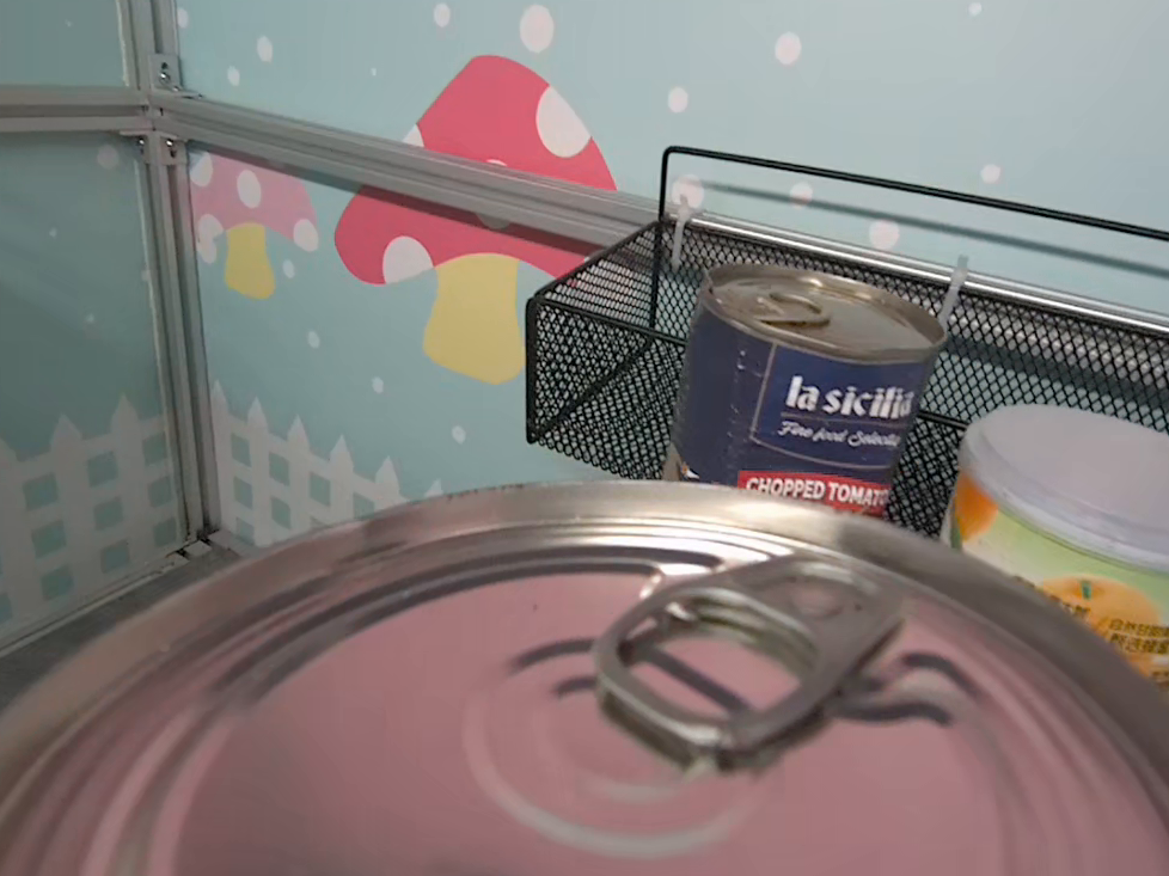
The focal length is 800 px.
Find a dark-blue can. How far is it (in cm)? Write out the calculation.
Pixel: (808, 353)
Edge pixels: (685, 364), (914, 407)
Size in pixels = √((914 − 685)² + (407 − 364)²) = 233 px
Physical size ≈ 6.7 cm
Distance from the camera = focal length × physical size ÷ size in pixels = 800 × 6.7 ÷ 233 = 23.0 cm
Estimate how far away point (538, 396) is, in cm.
43.3
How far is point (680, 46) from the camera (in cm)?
51.7
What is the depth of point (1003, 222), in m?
0.45
